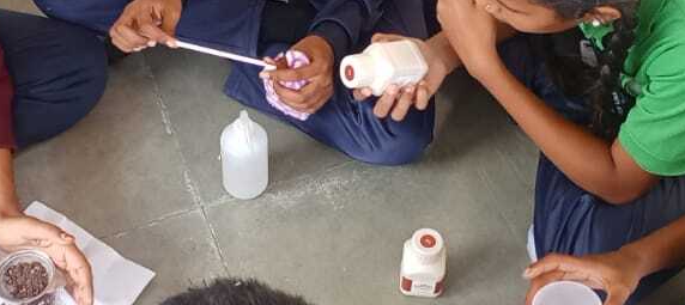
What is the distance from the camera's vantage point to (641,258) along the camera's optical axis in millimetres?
1639

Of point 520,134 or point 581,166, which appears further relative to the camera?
point 520,134

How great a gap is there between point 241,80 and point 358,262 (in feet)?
1.36

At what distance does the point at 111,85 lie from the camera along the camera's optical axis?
2.02m

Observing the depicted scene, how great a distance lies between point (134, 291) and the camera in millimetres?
1734

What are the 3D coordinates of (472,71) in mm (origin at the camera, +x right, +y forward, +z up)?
(219, 1733, 137)

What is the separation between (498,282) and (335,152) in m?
0.39

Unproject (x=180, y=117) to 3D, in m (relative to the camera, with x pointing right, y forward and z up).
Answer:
(-0.31, 1.98, 0.07)

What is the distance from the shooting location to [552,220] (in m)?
1.77

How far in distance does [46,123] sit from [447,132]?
2.48 ft

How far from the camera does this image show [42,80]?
185cm

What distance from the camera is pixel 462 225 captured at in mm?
1883

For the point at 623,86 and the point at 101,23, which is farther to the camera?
the point at 101,23

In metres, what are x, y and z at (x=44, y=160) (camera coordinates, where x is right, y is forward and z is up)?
(-0.55, 1.91, -0.02)

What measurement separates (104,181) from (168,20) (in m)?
0.32

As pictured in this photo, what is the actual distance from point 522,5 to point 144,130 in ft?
2.75

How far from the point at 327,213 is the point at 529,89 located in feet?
1.44

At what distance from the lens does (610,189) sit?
66.3 inches

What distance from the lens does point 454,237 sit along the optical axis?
187 centimetres

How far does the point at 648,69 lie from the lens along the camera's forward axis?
1496 mm

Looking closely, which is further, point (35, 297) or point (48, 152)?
point (48, 152)
